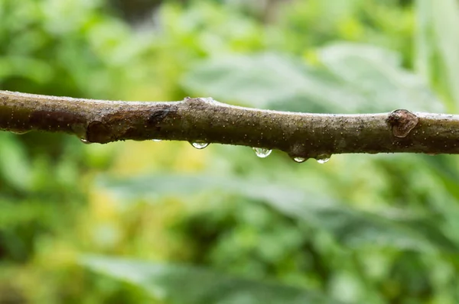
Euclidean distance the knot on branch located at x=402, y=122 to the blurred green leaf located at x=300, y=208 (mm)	165
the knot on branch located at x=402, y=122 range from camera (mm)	182
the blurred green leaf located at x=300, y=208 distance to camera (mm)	343
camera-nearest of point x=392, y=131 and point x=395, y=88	point x=392, y=131
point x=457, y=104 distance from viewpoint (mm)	381
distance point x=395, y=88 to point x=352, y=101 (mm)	21
